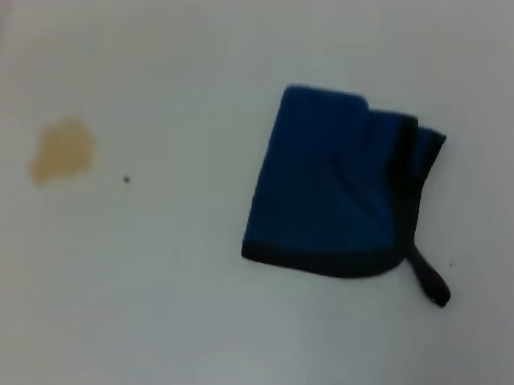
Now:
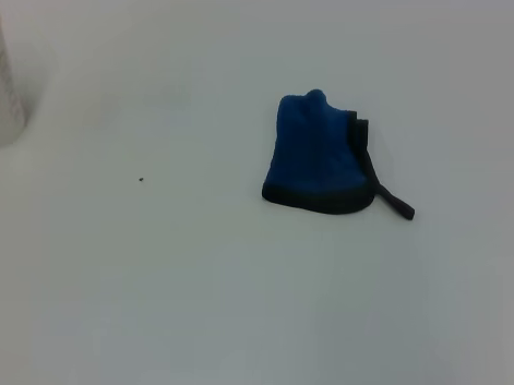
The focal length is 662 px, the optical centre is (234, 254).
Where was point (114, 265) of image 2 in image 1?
[87, 311]
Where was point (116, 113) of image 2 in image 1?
[95, 76]
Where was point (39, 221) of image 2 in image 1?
out of view
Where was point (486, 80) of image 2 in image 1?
out of view
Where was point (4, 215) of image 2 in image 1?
out of view
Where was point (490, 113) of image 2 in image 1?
out of view
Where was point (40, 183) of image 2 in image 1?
out of view
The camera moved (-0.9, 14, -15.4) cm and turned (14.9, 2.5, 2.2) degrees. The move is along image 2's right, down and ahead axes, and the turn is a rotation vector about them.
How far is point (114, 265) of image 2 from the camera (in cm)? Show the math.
In image 1: (87, 311)
Lens distortion: small
Corrected for the turn = (87, 311) rotated by (-14.9, -2.5, -2.2) degrees = (52, 501)
Parallax in y = 501 - 265 = 236 px
Pixels from centre = 501 - 254 = 247 px
Depth = (focal length * move down - pixels from centre * move ahead) / parallax = (662 * 14 - 247 * (-15.4)) / 236 = (9268 - (-3803.8)) / 236 = 13071.8 / 236 = 55.4 cm
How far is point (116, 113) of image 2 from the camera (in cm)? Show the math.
In image 1: (95, 76)
Lens distortion: small
Corrected for the turn = (95, 76) rotated by (-14.9, -2.5, -2.2) degrees = (66, 257)
Parallax in y = 257 - 113 = 144 px
Pixels from centre = 257 - 254 = 3 px
Depth = (focal length * move down - pixels from centre * move ahead) / parallax = (662 * 14 - 3 * (-15.4)) / 144 = (9268 - (-46.2)) / 144 = 9314.2 / 144 = 64.7 cm
